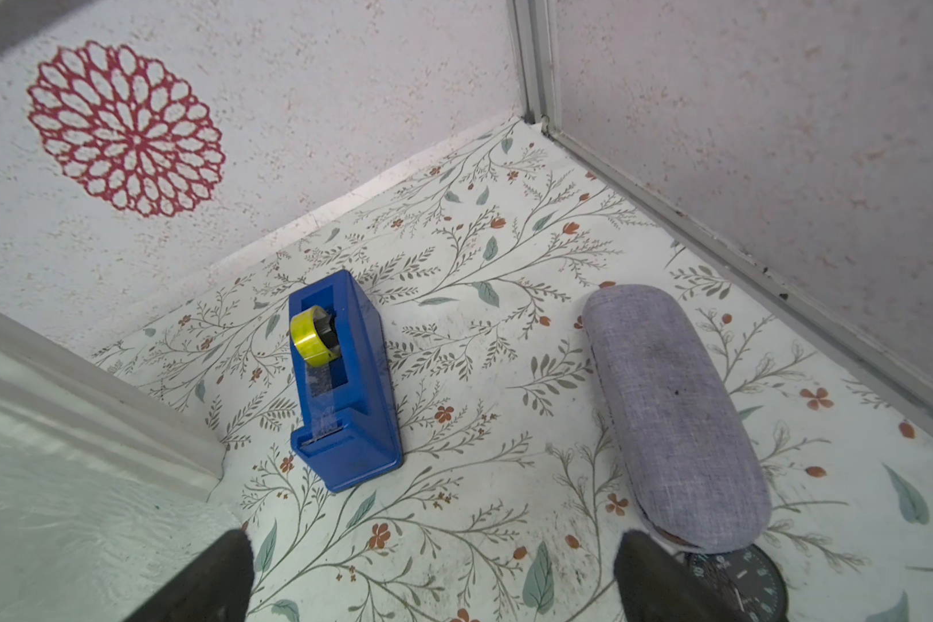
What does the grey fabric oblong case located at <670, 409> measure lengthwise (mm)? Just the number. 153
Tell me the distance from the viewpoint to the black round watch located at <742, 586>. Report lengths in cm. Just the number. 18.1
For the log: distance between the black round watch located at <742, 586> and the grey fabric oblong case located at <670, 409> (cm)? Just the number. 8.0
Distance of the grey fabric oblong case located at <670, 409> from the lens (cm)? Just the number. 20.1
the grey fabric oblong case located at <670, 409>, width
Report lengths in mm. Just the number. 63
